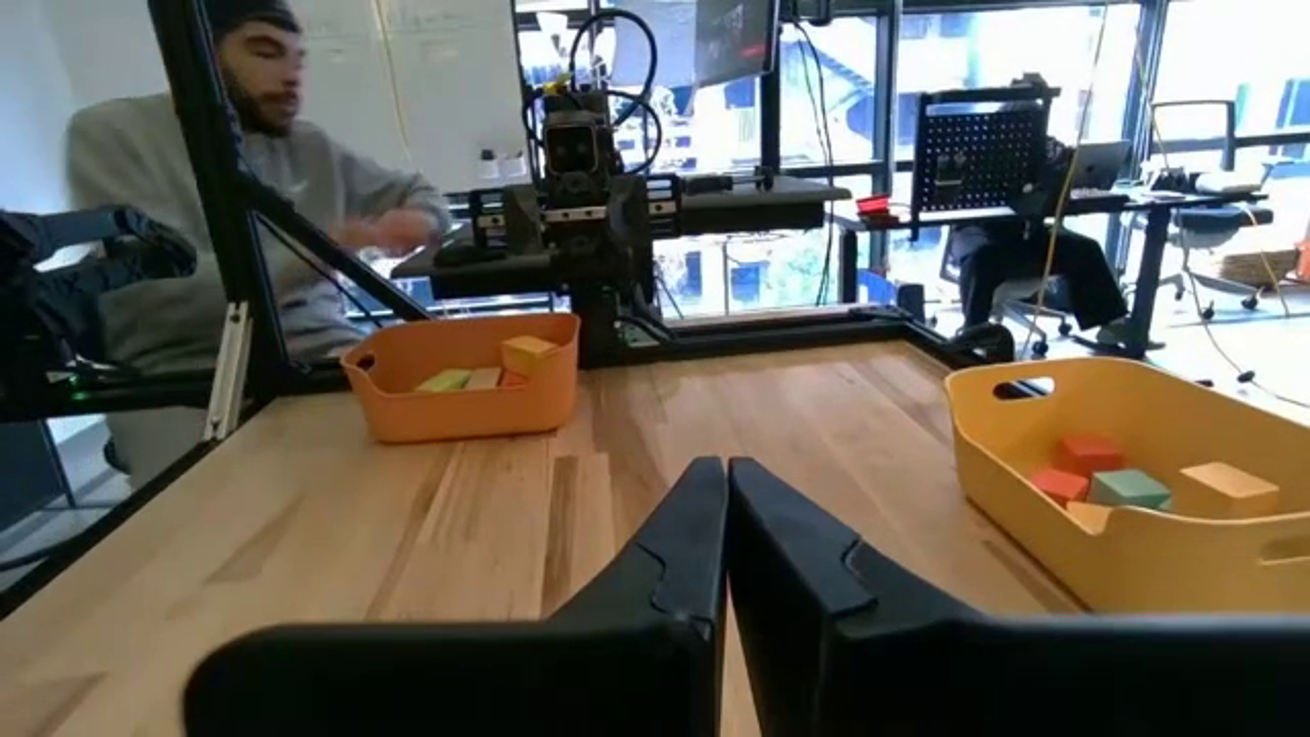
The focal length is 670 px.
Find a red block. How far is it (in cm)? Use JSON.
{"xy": [1089, 453], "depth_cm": 43.8}
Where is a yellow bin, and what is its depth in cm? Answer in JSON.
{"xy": [1161, 561], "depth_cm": 29.8}
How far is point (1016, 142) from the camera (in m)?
2.242
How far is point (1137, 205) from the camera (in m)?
2.461
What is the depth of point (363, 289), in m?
0.715
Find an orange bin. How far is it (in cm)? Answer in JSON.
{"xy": [406, 351], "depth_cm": 67.4}
